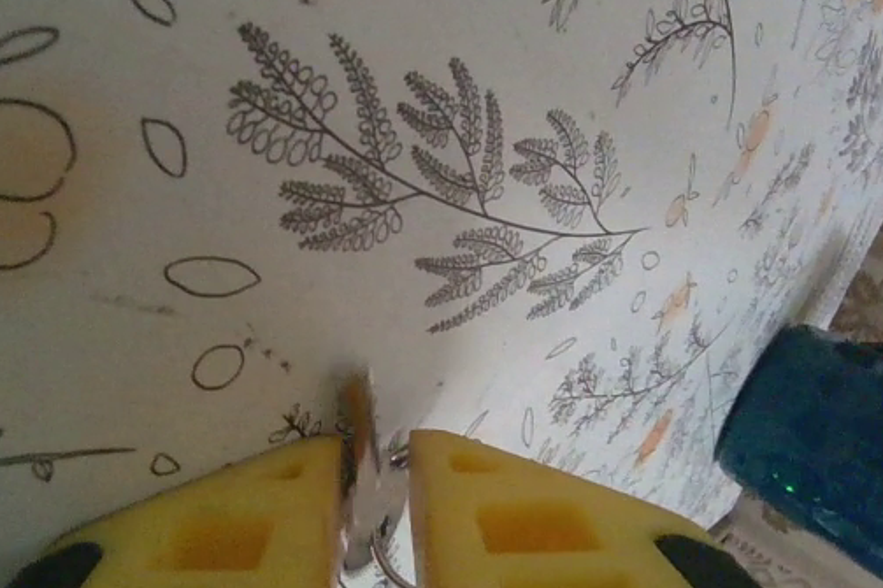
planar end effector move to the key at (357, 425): 0.1 inches left, 0.2 inches up
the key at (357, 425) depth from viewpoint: 3.7 inches
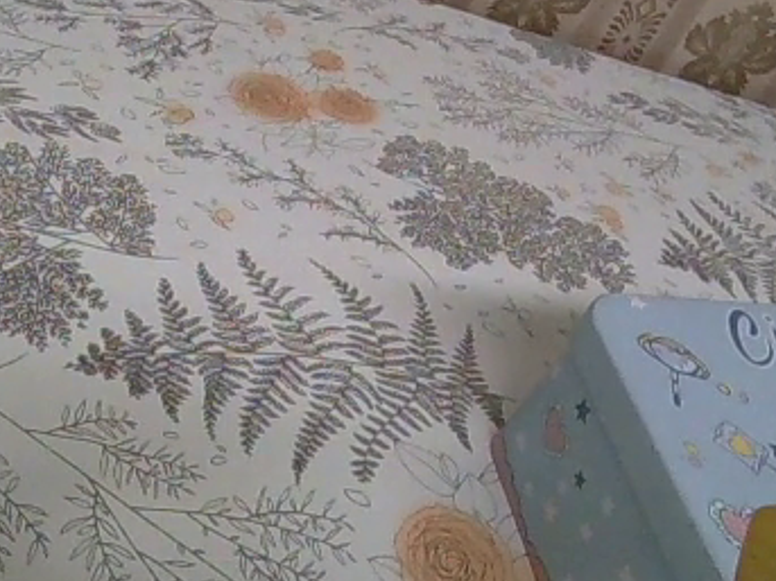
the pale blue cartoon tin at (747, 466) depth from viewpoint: 9.3 inches
